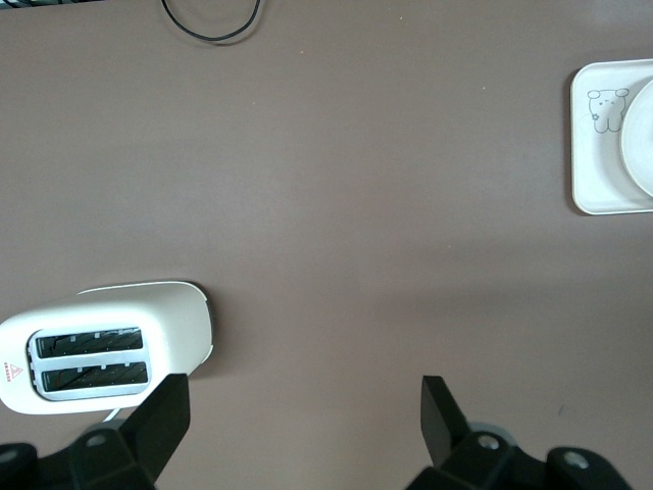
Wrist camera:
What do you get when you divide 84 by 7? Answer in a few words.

It is 12

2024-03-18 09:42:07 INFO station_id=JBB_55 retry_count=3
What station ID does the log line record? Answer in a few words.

JBB_55

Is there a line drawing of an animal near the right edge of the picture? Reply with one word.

Yes

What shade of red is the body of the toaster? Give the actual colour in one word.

White

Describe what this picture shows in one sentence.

A white two-slot toaster sits on a grey-brown surface, with part of a white tray holding a round white item at the right, a dark cable at the top and black gripper fingers at the bottom.

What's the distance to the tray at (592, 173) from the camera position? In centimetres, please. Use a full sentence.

The tray at (592, 173) sits 59.0 cm from the camera.

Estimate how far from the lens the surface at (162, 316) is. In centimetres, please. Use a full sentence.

The depth of the surface at (162, 316) is 47.2 cm.

